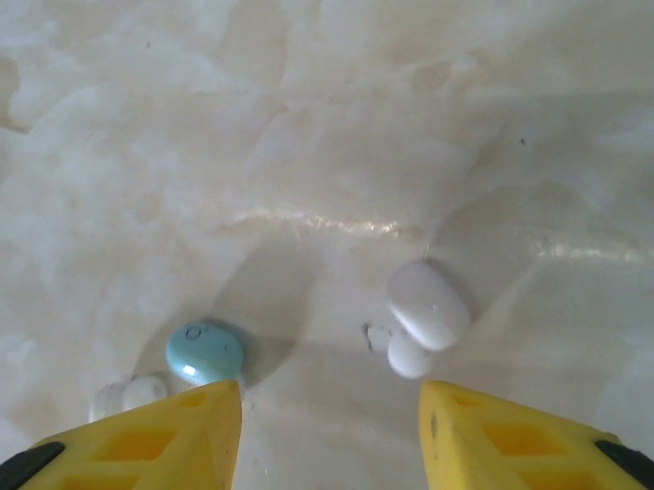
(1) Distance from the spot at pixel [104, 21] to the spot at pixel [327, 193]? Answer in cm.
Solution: 9.0
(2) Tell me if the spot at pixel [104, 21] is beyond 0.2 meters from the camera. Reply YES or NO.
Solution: NO
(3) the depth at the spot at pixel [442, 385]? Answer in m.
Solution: 0.086
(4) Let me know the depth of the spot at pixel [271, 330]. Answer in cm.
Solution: 11.4
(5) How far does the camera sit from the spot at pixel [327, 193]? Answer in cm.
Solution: 10.7
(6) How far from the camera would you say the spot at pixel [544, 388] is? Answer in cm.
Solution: 9.5
